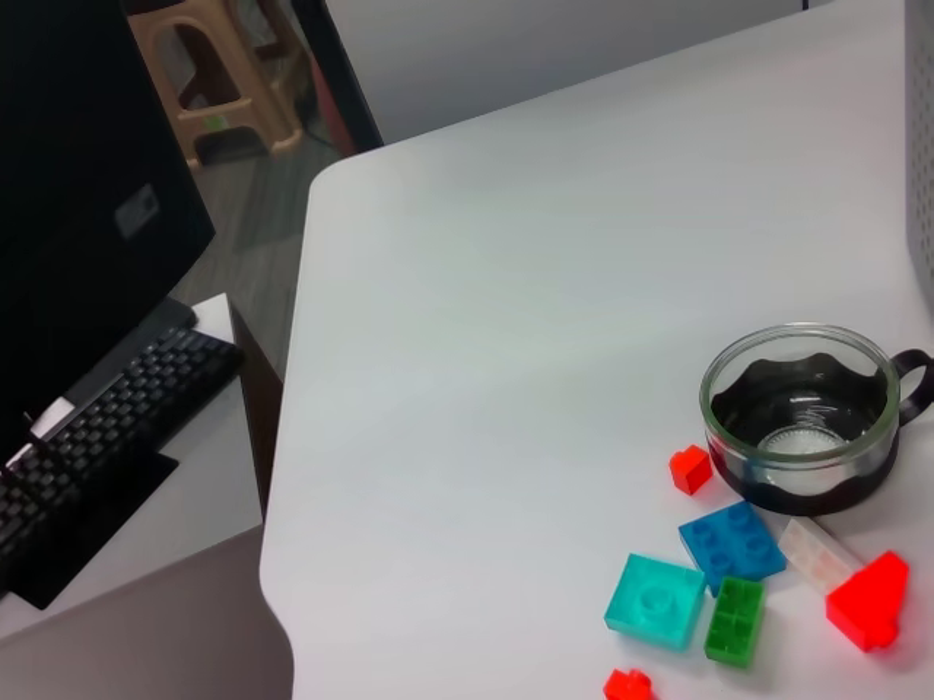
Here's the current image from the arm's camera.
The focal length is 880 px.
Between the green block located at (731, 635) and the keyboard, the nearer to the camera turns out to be the green block.
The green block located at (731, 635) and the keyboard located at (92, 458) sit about 651 millimeters from each other.
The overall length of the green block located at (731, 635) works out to 33 millimeters.
